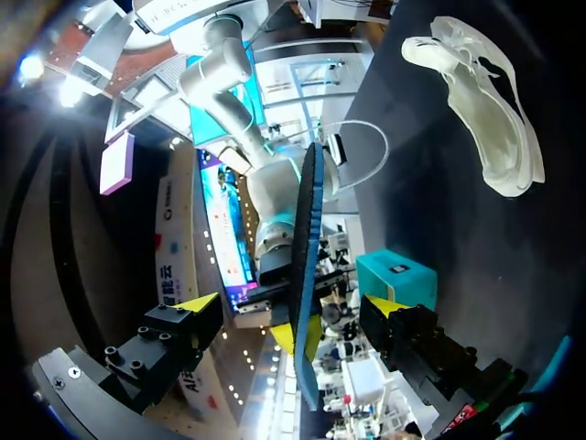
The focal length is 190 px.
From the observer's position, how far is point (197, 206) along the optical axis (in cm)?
532.8

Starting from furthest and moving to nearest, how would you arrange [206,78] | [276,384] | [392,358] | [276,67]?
[276,384] → [276,67] → [206,78] → [392,358]

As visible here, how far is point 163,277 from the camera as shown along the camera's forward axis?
446.7 cm

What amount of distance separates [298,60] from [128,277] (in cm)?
495.3

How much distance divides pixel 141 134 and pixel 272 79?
3.099 meters

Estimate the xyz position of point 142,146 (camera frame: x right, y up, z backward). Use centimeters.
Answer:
(-367.5, 193.3, -344.2)

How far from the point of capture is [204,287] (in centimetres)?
514.4

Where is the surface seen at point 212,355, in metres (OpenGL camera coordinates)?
(-2.212, -3.680, -4.234)

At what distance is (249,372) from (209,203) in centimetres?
615.5

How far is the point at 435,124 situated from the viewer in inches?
11.21

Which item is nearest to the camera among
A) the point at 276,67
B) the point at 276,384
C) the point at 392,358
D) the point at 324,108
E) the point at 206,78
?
the point at 392,358

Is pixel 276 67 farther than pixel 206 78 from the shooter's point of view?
Yes

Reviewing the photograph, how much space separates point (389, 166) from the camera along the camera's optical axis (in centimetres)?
56.4

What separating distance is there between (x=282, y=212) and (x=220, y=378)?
6060mm

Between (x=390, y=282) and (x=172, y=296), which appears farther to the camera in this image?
(x=172, y=296)

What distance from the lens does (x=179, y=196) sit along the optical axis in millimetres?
4670

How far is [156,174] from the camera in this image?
447.1 cm

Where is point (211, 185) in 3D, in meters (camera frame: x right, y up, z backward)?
(-2.659, 1.290, -5.956)

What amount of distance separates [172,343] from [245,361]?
292.72 inches

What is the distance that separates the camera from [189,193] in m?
4.677

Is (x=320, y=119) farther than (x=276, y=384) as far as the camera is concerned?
No

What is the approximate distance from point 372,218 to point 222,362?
239.74 inches

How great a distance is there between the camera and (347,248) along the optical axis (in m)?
2.688
